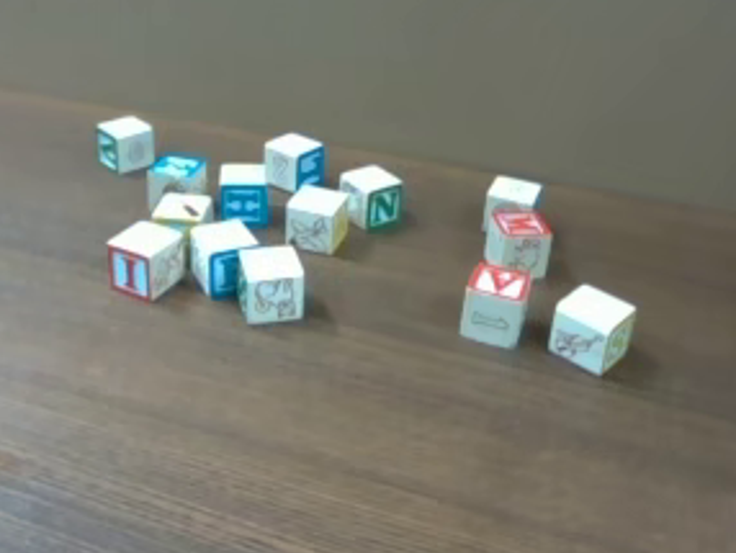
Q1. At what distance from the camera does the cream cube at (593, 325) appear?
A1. approximately 41.4 centimeters

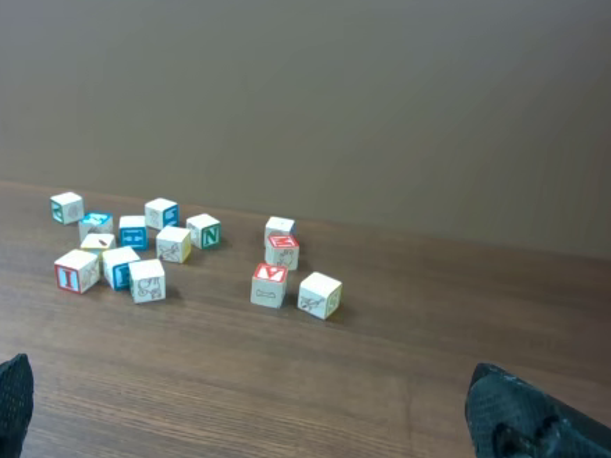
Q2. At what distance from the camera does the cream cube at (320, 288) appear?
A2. approximately 42.9 centimeters

